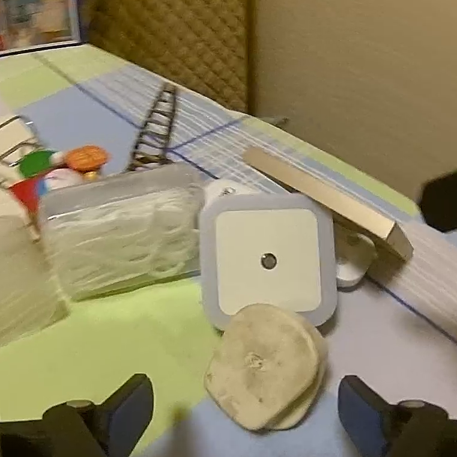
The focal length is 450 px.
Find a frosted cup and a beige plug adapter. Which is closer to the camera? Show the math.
Frosted cup: at (9, 283), depth ≈ 23.8 cm
Beige plug adapter: at (265, 367), depth ≈ 17.8 cm
Compare the depths: 17.8 < 23.8
Closer to the camera: beige plug adapter
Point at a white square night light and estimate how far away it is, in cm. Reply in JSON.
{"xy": [266, 260], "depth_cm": 20.9}
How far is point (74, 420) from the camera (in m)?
0.090
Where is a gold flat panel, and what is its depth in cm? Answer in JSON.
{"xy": [331, 205], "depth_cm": 20.6}
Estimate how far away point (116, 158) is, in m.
0.328
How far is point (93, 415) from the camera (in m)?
0.101
